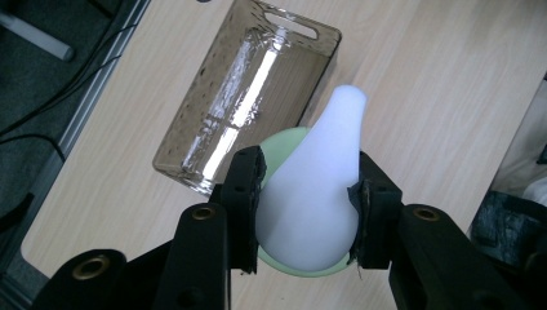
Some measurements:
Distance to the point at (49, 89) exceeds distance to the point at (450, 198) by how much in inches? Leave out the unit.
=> 34
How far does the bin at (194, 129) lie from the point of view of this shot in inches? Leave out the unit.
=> 17
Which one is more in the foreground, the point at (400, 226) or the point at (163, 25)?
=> point at (400, 226)
